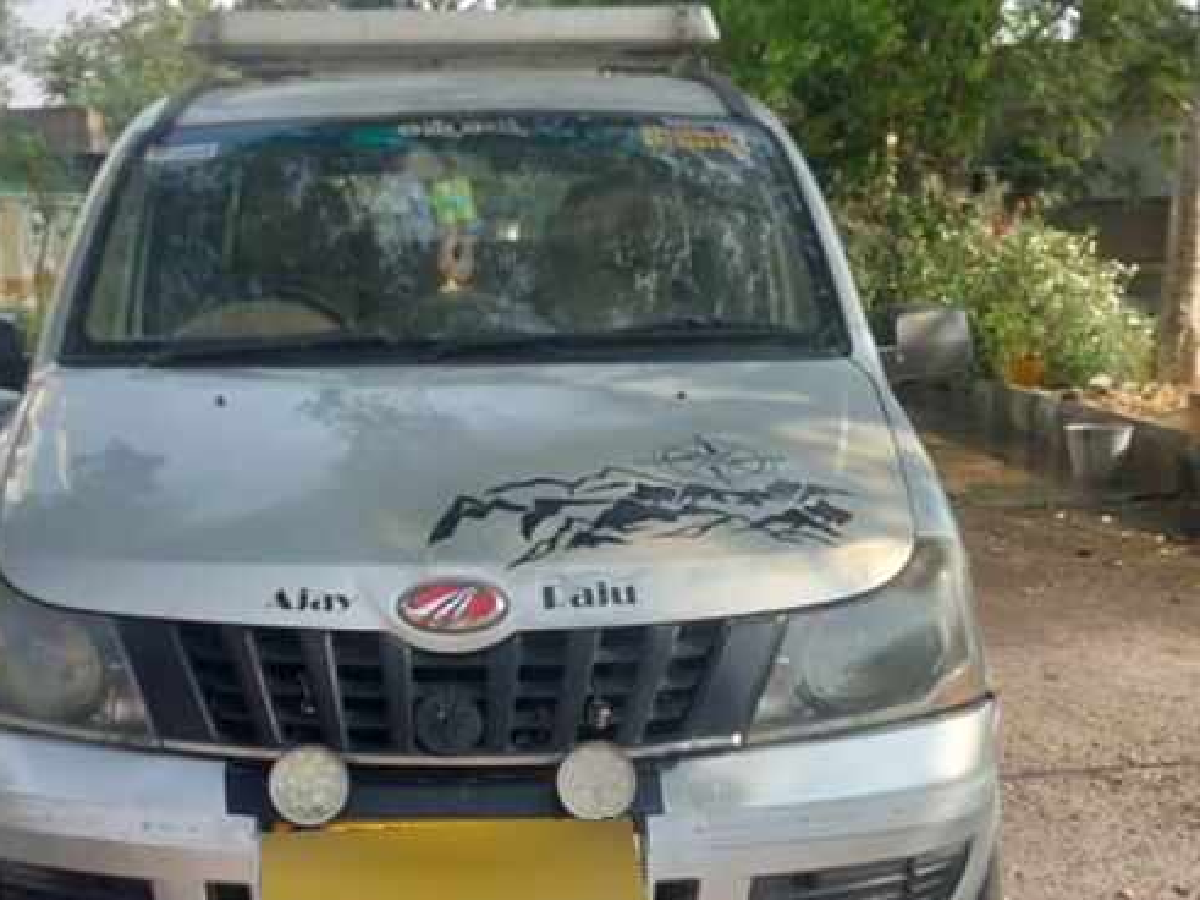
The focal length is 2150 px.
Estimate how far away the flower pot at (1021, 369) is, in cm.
1517.2
